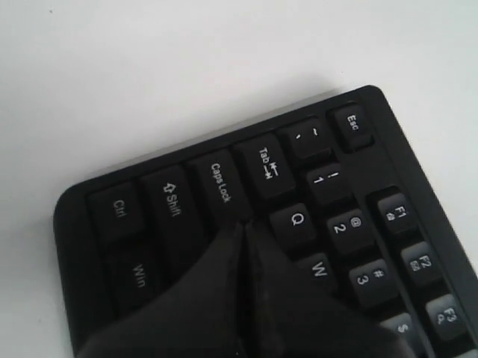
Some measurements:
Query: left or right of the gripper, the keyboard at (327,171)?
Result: right
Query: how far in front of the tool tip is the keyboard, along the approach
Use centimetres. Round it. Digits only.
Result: 3
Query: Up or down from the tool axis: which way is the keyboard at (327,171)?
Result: up
